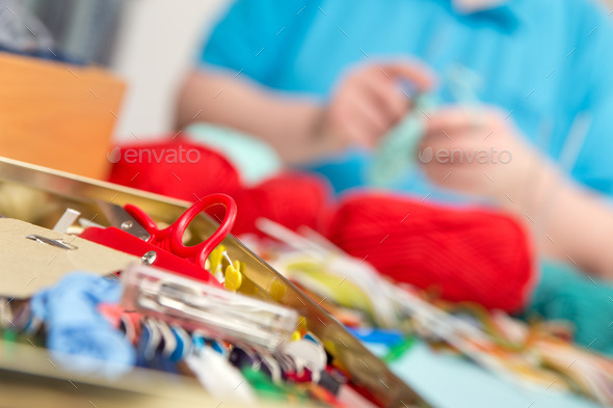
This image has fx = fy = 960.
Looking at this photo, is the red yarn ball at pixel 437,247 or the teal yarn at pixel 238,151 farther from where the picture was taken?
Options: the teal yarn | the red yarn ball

the teal yarn

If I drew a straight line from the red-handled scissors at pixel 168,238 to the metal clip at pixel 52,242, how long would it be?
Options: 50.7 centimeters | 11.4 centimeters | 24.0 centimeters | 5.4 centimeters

5.4 centimeters

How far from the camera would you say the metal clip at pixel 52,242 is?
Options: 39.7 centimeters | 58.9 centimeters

39.7 centimeters

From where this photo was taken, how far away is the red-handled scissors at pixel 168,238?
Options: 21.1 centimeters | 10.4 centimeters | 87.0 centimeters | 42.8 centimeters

42.8 centimeters

